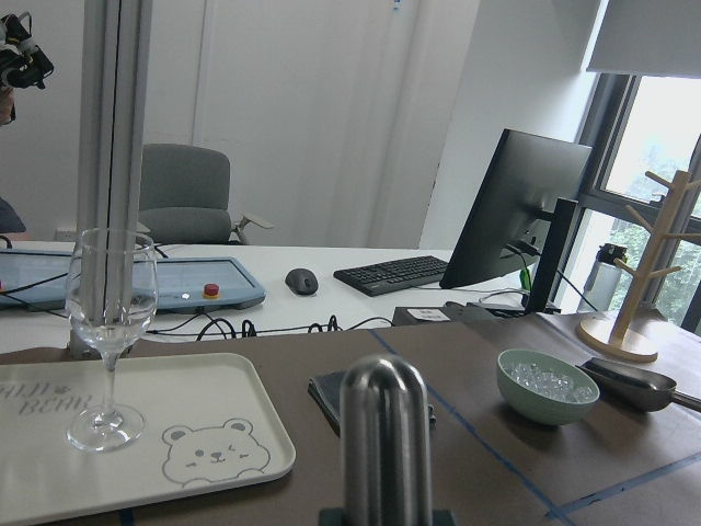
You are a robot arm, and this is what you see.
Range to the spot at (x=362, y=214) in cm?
279.6 cm, roughly.
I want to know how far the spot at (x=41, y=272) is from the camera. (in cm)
Its depth is about 97.7 cm.
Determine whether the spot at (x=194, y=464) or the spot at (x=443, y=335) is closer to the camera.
the spot at (x=194, y=464)
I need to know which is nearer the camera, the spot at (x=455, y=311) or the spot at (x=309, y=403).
The spot at (x=309, y=403).
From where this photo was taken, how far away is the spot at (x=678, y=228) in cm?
Close to 106.6 cm.
